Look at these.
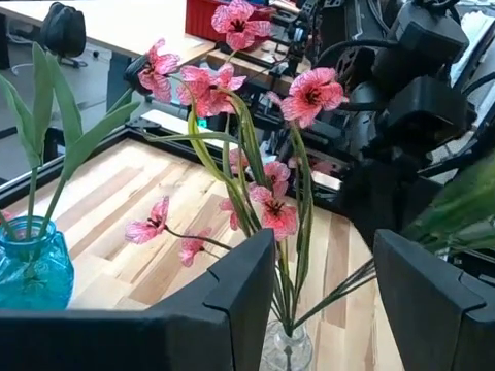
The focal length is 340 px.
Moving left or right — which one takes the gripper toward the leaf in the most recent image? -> Left.
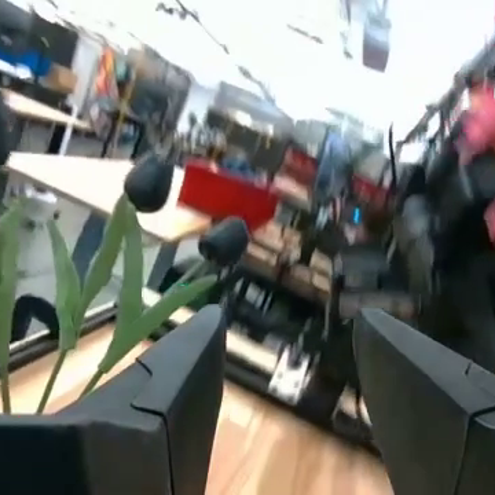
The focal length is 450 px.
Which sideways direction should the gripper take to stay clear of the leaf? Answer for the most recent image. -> Right.
